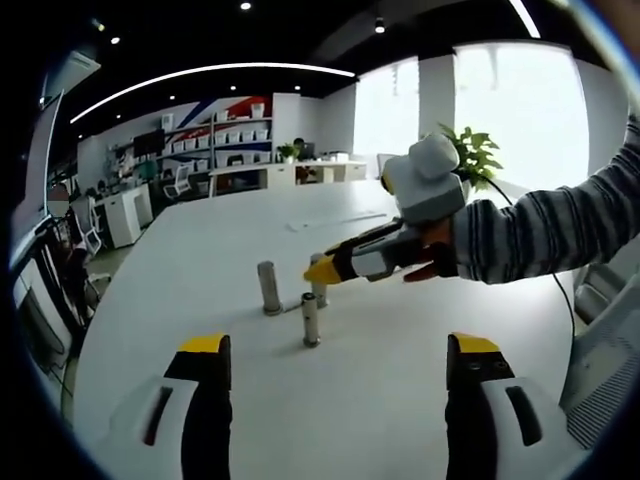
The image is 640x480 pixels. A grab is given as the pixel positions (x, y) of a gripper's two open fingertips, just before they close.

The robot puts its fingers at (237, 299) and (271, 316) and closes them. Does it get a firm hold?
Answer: No

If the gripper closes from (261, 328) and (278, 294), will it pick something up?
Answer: No

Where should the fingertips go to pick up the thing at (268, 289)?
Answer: [[251, 291], [286, 285]]

